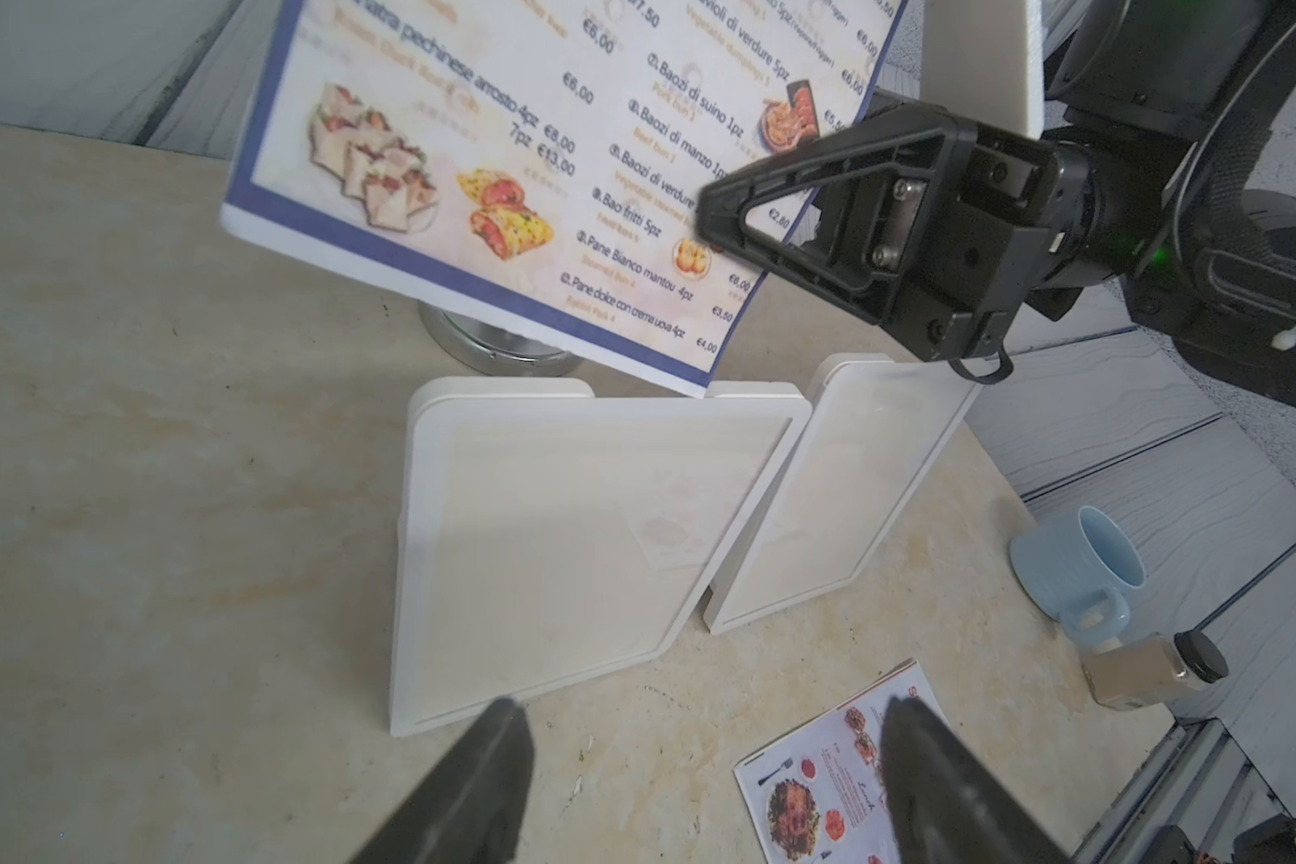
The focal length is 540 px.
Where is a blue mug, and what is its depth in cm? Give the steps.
Location: (1079, 569)
Opposite edges: (1036, 602), (1134, 548)
Size in pixels = sqrt((1134 - 1036)^2 + (602 - 548)^2) = 112 px
Real size: about 12.1 cm
Distance = focal length * real size / size in pixels = 540 * 12.1 / 112 = 58.3 cm
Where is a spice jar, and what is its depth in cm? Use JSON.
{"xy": [1154, 670], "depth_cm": 50.5}
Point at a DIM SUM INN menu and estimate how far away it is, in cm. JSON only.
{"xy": [535, 61], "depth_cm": 12.7}
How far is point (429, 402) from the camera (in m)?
0.166
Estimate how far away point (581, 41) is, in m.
0.131
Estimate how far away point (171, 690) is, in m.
0.254
